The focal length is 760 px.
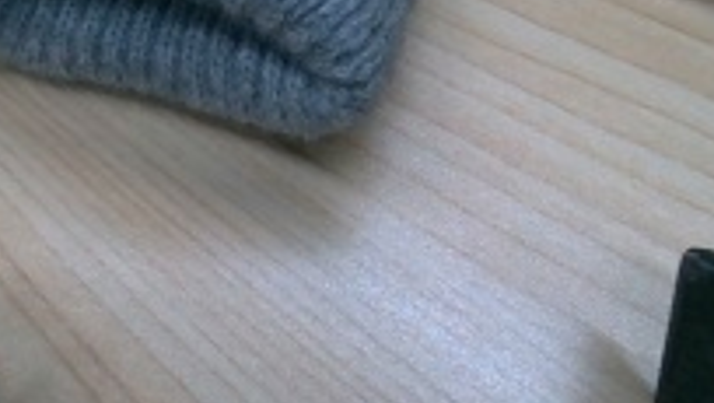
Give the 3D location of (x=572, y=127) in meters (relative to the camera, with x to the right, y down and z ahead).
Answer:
(0.033, -0.011, 0.126)

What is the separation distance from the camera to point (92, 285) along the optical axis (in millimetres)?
103

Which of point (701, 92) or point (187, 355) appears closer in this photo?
point (187, 355)

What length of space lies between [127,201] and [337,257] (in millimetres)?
32

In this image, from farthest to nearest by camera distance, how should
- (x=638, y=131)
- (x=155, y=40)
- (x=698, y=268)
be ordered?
(x=638, y=131) > (x=155, y=40) > (x=698, y=268)

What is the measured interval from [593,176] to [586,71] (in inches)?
0.80

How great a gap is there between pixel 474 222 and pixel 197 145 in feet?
0.14

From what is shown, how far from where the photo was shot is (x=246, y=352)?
3.98 inches

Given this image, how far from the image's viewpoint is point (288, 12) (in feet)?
0.30

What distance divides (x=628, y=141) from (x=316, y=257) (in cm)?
5.3

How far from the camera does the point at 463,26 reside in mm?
134

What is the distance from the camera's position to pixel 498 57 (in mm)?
132

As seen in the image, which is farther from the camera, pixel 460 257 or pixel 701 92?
pixel 701 92

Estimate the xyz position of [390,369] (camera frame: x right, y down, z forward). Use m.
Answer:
(0.004, 0.022, 0.102)

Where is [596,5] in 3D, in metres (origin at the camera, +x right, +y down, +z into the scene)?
(0.041, -0.034, 0.140)

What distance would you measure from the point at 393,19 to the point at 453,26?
35 millimetres

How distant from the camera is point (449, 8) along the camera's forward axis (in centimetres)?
13.6

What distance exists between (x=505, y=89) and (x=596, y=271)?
0.03 m

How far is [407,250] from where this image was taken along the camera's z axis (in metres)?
0.11

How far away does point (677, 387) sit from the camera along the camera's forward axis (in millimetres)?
91

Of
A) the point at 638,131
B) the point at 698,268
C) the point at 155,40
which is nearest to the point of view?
the point at 698,268

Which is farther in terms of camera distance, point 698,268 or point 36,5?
point 36,5

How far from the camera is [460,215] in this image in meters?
0.12
